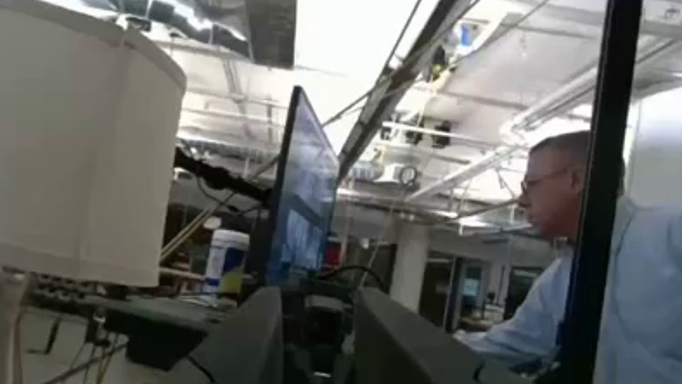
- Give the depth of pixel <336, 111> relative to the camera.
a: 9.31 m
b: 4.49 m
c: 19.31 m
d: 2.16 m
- b
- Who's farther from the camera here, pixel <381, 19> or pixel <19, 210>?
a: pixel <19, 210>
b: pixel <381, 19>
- b
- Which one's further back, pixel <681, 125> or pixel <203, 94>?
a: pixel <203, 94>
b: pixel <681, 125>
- a
